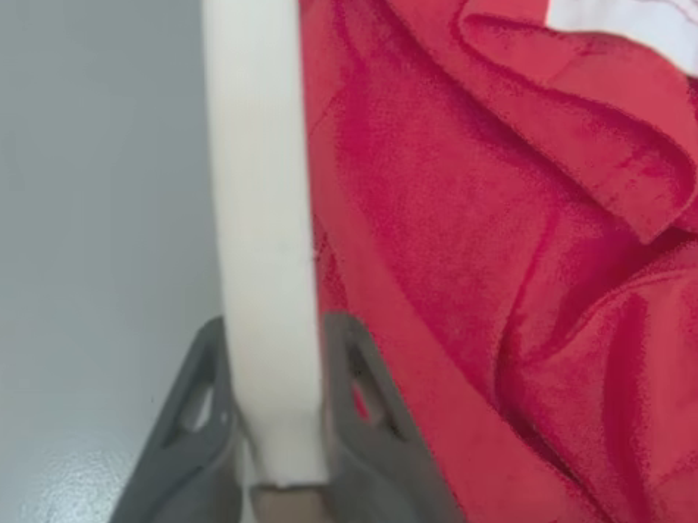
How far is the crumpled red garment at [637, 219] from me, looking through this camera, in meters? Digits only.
0.172

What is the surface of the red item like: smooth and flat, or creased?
It is creased, with several folds and wrinkles running across it.

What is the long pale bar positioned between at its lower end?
the two dark gripper fingers

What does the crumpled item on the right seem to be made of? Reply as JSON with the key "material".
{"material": "fabric"}

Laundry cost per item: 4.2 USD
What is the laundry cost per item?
4.2 USD

